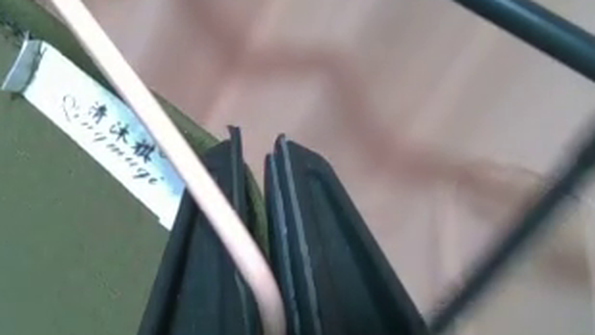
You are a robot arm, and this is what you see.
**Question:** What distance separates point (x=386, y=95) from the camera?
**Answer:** 63.2 cm

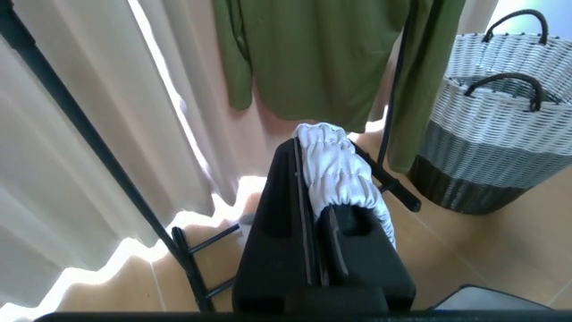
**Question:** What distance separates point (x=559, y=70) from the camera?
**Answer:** 80.0 cm

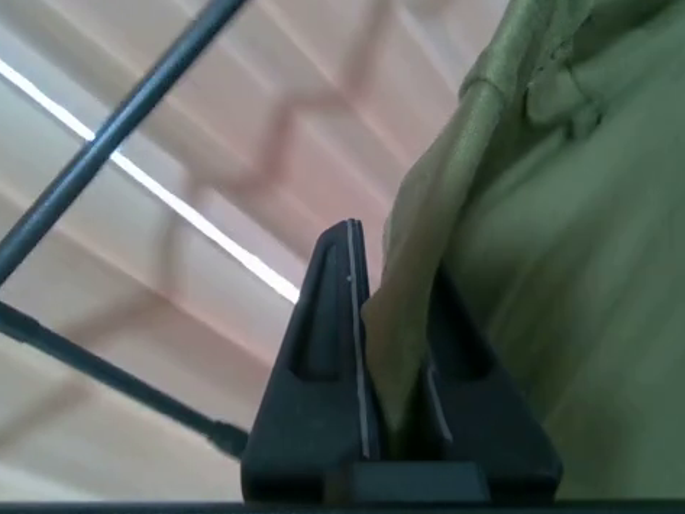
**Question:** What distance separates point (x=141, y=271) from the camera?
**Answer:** 60.9 cm

